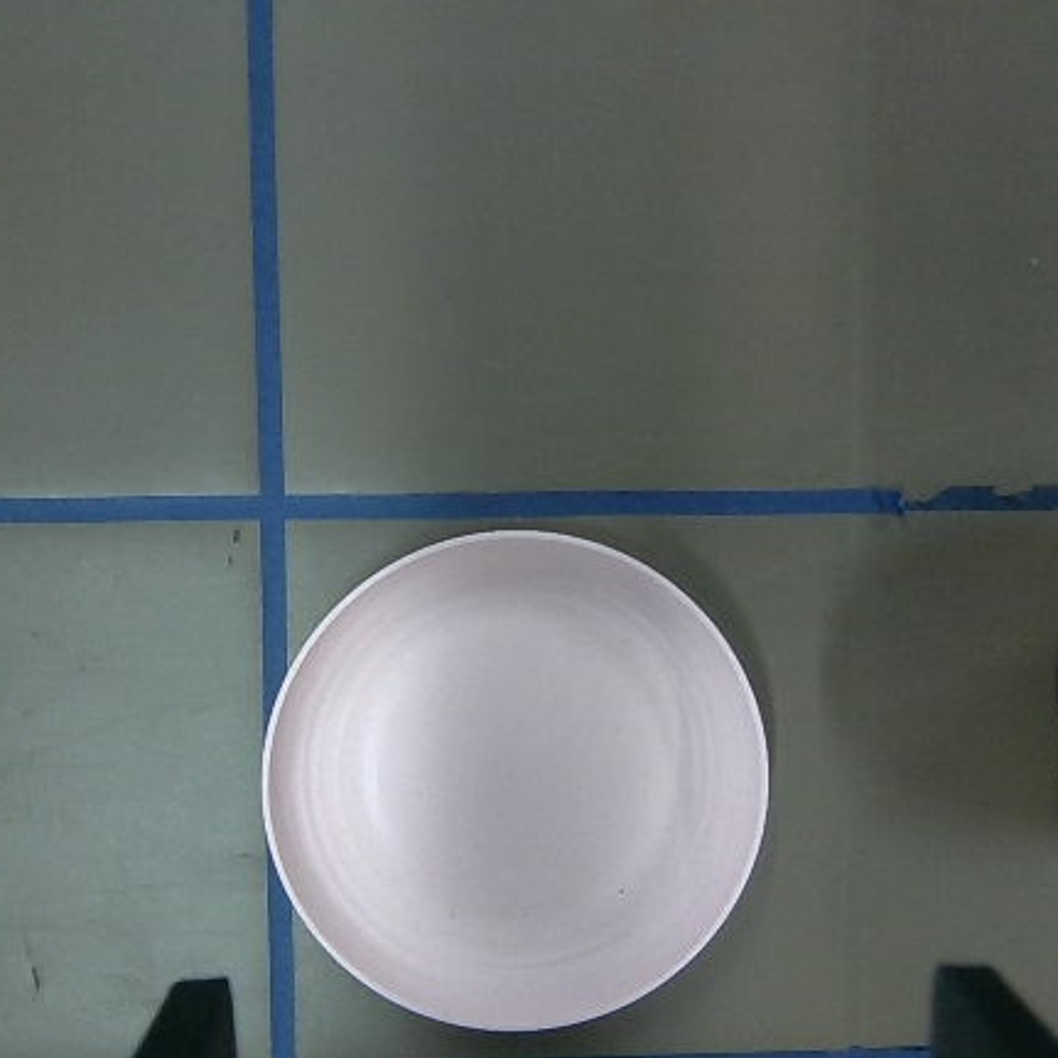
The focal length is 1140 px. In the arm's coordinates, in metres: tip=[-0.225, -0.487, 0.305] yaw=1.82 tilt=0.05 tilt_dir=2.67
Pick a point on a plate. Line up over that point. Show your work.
Plate: at (516, 776)
Where the gripper would land: (493, 679)
Gap right in the picture: about 0.009 m
Gap up in the picture: about -0.042 m
Picture right, in the arm's axes = (cos(yaw), sin(yaw)) = (cos(1.82), sin(1.82)) = (-0.247, 0.969)
Picture up, in the arm's axes = (-sin(yaw), cos(yaw)) = (-0.969, -0.247)
Move = gap right * picture right + gap up * picture up = 0.009 * (-0.247, 0.969) + (-0.042) * (-0.969, -0.247) = (0.038, 0.019) m
Target = tip + move = (-0.225, -0.487) + (0.038, 0.019) = (-0.187, -0.468) m
Distance to move = sqrt(0.038^2 + 0.019^2) = 0.042 m
Already lined up (within 0.02 m)? 0.042 >= 0.02, so no
